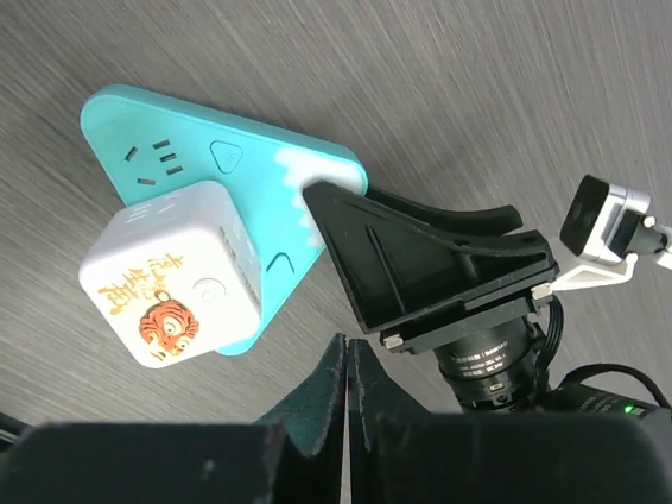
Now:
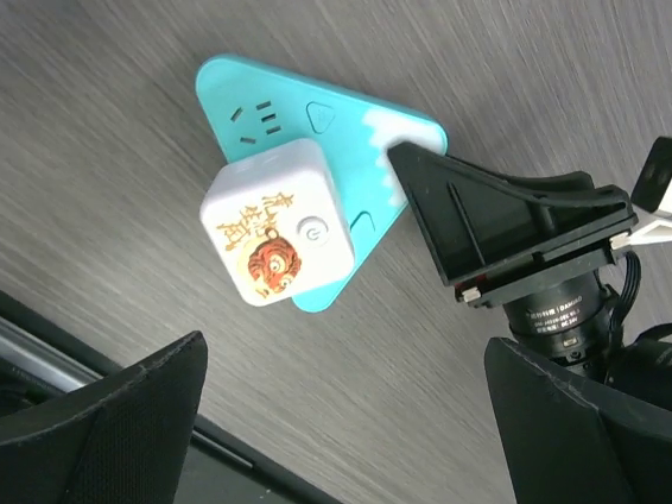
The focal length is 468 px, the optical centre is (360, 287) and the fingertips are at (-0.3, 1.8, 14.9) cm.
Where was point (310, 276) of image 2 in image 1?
[209, 337]
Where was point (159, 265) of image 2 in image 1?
[57, 311]
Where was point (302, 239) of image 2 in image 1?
[197, 301]
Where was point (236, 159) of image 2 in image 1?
[134, 203]
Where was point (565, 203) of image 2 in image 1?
[486, 252]
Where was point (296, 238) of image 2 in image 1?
[190, 300]
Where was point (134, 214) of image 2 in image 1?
[23, 258]
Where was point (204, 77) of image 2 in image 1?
[89, 115]
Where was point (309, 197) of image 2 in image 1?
[200, 258]
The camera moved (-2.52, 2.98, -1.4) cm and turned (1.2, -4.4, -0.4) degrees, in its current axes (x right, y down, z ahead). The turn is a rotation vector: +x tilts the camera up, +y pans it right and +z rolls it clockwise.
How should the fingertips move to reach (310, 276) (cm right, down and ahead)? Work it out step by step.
In image 1: (209, 337)
Lens distortion: small
Corrected for the turn = (209, 337) rotated by (-1.2, 4.4, 0.4) degrees = (247, 345)
Shift in y = 345 − 276 = 69 px
Pixels from centre = 345 − 287 = 58 px
Depth = (focal length × move down − pixels from centre × move ahead) / shift = (468 × 2.98 − 58 × (-1.4)) / 69 = (1394.64 − (-81.2)) / 69 = 1475.84 / 69 = 21.4 cm
Right of the camera = (x − centre x) × depth / focal length = (310 − 360) × 21.4 / 468 = -2.3 cm
Down from the camera = (y − centre y) × depth / focal length = (276 − 287) × 21.4 / 468 = -0.5 cm
Offset = (right, down, depth) − fingertips = (-2.3, -0.5, 21.4) − (-0.3, 1.8, 14.9) = (-2.0, -2.3, 6.5) cm
Between the fingers? no
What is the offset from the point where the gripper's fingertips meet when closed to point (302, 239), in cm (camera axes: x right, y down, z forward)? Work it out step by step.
In image 1: (197, 301)
Lens distortion: small
Corrected for the turn = (197, 301) rotated by (-1.2, 4.4, 0.4) degrees = (236, 309)
Shift in y = 309 − 239 = 70 px
Pixels from centre = 309 − 287 = 22 px
Depth = (focal length × move down − pixels from centre × move ahead) / shift = (468 × 2.98 − 22 × (-1.4)) / 70 = (1394.64 − (-30.8)) / 70 = 1425.44 / 70 = 20.4 cm
Right of the camera = (x − centre x) × depth / focal length = (302 − 360) × 20.4 / 468 = -2.5 cm
Down from the camera = (y − centre y) × depth / focal length = (239 − 287) × 20.4 / 468 = -2.1 cm
Offset = (right, down, depth) − fingertips = (-2.5, -2.1, 20.4) − (-0.3, 1.8, 14.9) = (-2.2, -3.9, 5.5) cm
Between the fingers? no
